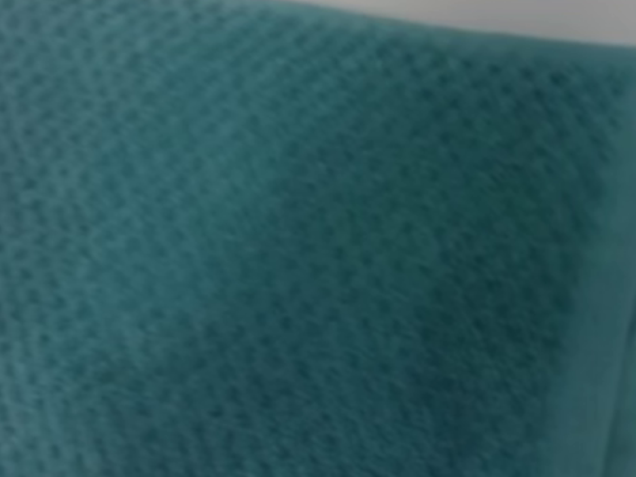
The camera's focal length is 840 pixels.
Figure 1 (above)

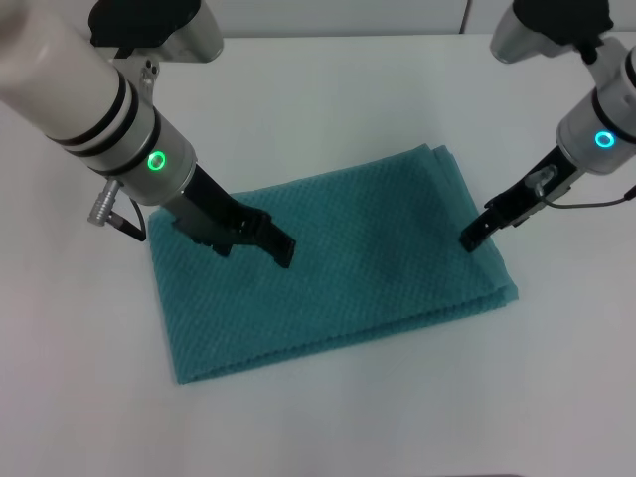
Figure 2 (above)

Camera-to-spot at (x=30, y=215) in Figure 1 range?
Approximately 262mm.
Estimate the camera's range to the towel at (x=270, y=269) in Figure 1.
Estimated at 254mm.
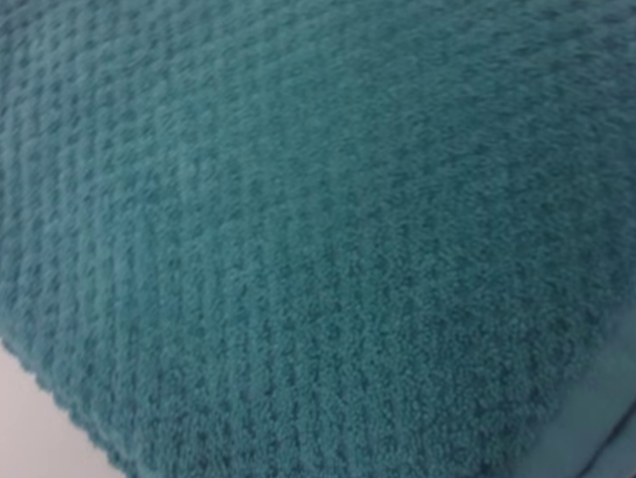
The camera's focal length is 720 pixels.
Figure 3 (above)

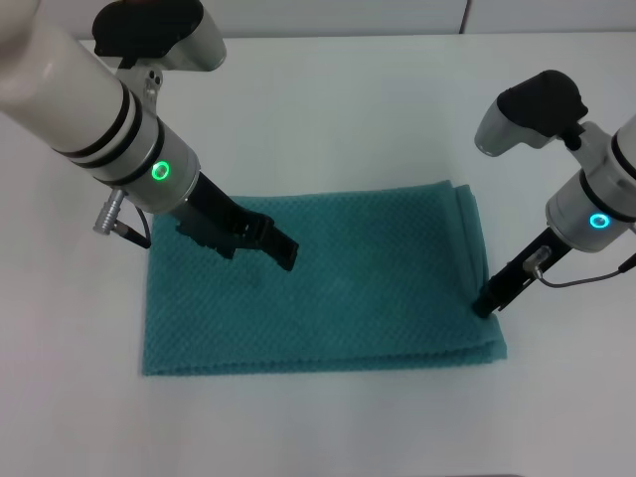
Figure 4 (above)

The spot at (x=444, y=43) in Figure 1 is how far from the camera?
249mm, roughly.
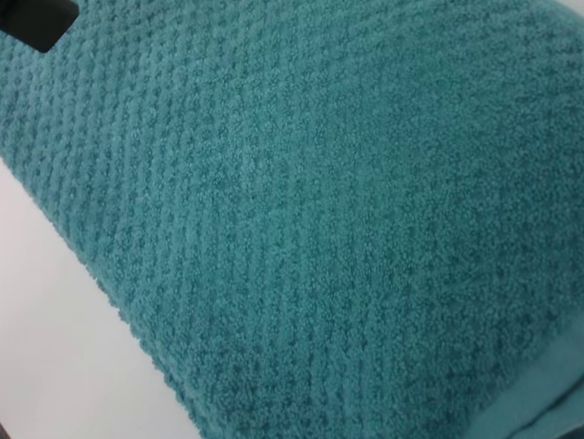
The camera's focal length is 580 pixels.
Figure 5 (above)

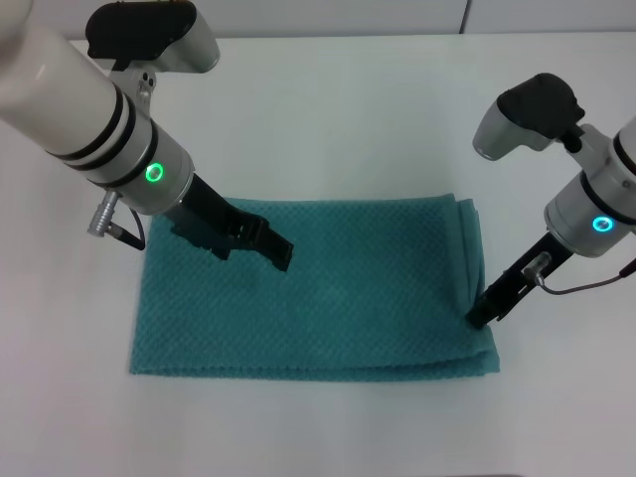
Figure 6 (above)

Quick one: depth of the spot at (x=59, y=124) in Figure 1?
Approximately 261mm.
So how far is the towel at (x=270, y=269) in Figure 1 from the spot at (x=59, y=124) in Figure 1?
That's roughly 79mm.
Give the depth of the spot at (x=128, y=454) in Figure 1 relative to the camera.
258mm, roughly.
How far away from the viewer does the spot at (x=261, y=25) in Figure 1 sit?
Depth: 255mm.
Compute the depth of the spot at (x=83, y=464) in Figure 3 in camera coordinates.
Somewhere near 232mm.
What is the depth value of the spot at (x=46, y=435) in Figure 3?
Close to 235mm.
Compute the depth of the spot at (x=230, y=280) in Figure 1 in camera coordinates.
That's 255mm.
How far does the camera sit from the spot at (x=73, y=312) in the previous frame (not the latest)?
245mm or so.
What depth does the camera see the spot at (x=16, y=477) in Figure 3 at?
It's roughly 236mm from the lens.
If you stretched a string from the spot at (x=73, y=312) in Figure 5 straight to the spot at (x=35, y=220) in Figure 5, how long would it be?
Roughly 42mm in a straight line.
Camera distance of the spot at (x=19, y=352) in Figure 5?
253mm, roughly.
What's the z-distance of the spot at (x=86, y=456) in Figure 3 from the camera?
Around 232mm.
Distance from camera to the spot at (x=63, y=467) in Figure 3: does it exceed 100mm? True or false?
true
